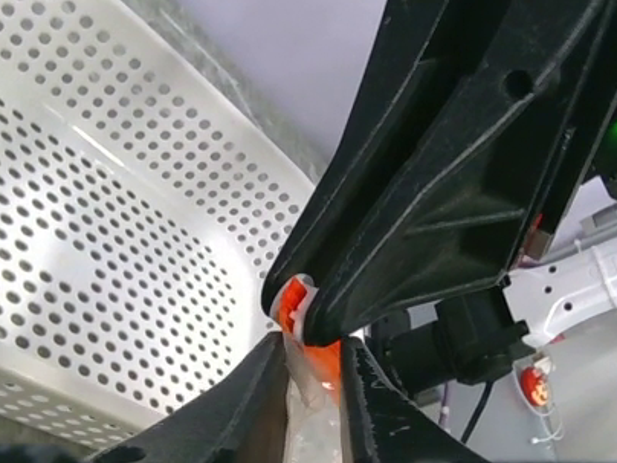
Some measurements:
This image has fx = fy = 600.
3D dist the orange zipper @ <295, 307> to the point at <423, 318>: 51cm.
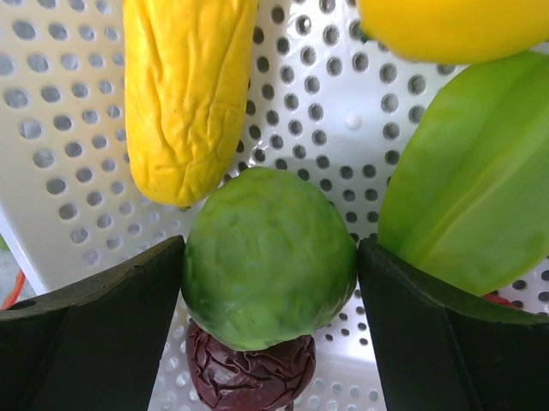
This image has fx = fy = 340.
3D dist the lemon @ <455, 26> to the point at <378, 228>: 7cm.
